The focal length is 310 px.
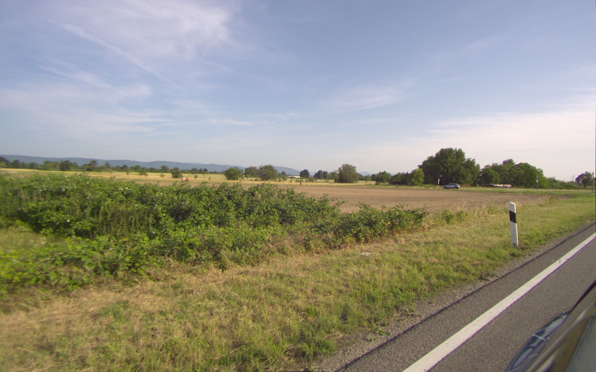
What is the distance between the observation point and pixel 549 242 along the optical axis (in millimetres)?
8073

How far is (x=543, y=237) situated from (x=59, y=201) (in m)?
17.5

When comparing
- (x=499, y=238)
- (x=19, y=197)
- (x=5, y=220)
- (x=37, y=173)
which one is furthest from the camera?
(x=37, y=173)

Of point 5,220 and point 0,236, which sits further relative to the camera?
point 5,220

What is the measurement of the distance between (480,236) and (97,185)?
56.2ft

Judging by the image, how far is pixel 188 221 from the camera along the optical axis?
10997 millimetres

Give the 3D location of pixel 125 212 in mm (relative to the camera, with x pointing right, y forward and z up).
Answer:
(-6244, 11400, -1067)

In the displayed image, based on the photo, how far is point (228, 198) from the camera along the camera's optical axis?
1332 cm

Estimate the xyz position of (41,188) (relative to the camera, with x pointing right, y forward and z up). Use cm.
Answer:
(-1159, 1412, -25)

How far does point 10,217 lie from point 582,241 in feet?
64.4

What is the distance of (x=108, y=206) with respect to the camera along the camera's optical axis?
11.6 m

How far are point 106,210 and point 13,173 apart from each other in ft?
41.6

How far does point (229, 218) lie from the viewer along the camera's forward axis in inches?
428

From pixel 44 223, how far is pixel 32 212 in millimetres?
1241

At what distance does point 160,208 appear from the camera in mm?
11083

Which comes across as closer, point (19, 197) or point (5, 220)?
point (5, 220)

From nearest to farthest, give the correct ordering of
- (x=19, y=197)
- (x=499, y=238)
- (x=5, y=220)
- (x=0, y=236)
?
1. (x=499, y=238)
2. (x=0, y=236)
3. (x=5, y=220)
4. (x=19, y=197)

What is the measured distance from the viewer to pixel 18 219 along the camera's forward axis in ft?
40.4

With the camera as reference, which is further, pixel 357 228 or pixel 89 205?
pixel 89 205

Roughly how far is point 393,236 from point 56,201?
1298cm

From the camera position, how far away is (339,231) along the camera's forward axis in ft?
31.0

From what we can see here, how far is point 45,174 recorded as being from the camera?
18335 mm

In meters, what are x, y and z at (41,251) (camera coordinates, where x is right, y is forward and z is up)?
(-7.56, 9.22, -1.99)
